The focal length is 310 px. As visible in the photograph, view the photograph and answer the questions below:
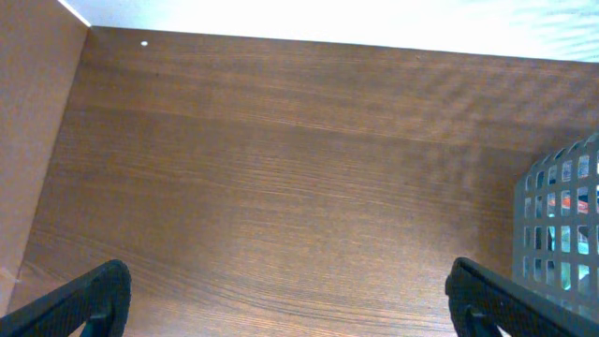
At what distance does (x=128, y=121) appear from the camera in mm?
498

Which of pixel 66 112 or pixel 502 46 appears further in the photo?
pixel 66 112

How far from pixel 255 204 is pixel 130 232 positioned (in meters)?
0.198

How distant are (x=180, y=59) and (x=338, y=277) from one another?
43.3 cm

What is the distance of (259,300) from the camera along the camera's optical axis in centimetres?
42.6

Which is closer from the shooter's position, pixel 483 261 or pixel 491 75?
pixel 483 261

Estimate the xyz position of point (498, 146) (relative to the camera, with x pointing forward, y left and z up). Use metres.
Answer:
(0.440, -0.289, 0.034)

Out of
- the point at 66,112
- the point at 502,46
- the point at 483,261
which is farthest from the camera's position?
the point at 66,112

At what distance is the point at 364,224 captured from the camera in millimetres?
435

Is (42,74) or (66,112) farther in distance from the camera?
(66,112)

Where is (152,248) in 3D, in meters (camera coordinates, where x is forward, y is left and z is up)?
(0.453, 0.223, -0.118)

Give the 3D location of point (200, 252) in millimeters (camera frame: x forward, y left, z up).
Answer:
(446, 147, -122)

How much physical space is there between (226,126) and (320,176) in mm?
169

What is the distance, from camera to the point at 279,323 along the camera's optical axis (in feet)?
1.370

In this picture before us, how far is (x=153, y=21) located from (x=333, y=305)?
53.5cm

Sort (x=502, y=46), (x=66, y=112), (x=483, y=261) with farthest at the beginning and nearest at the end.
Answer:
(x=66, y=112) → (x=502, y=46) → (x=483, y=261)

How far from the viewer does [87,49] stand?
53.3cm

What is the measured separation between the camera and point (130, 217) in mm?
465

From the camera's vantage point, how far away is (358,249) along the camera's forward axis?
428 mm

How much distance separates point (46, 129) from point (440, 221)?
0.626 m

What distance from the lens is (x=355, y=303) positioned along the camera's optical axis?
414 mm

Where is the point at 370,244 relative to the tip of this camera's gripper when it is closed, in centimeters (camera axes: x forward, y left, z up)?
(33.3, -9.9, -7.2)

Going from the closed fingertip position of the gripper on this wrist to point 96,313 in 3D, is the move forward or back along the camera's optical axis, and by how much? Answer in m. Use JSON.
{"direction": "back", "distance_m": 0.023}

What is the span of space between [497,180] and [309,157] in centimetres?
27.2

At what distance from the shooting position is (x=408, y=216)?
43.2cm

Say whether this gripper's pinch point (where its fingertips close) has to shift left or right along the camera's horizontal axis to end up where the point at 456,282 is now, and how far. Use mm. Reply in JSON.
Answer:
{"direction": "right", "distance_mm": 44}

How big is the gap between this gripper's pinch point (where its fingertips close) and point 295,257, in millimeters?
350
